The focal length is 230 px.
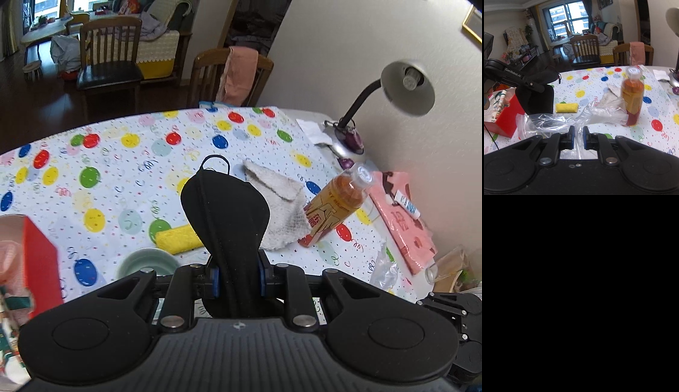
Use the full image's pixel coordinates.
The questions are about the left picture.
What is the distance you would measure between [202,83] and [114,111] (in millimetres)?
935

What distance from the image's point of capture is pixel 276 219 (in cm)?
42.6

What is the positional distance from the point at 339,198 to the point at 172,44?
1785mm

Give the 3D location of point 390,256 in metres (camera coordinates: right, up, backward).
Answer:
(0.391, -0.142, -0.475)

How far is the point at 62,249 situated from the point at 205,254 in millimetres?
241

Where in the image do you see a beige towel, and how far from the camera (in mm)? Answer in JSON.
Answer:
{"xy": [277, 205], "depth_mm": 445}

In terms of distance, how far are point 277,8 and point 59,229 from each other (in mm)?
3682

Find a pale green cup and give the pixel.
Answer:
[148, 265]

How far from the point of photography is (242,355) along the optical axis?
47mm

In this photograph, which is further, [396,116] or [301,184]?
[396,116]

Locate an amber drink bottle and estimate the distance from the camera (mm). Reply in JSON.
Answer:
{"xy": [335, 205], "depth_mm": 326}

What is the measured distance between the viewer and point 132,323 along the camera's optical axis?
0.06 metres

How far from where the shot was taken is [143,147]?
0.43 m

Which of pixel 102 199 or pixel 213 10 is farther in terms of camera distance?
pixel 213 10

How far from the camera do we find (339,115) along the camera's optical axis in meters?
0.82

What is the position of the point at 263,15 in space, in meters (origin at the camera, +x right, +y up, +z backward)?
(0.398, 2.932, -2.671)

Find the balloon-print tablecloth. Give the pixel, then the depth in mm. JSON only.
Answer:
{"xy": [120, 181], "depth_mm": 373}

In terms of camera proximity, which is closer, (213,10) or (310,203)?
(310,203)

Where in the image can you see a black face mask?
[226,210]

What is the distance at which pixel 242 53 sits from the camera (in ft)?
2.90

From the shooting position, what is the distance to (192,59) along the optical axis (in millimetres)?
1733

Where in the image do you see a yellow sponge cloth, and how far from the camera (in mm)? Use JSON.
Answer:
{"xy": [178, 238], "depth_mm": 330}

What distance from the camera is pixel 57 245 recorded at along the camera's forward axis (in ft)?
0.89
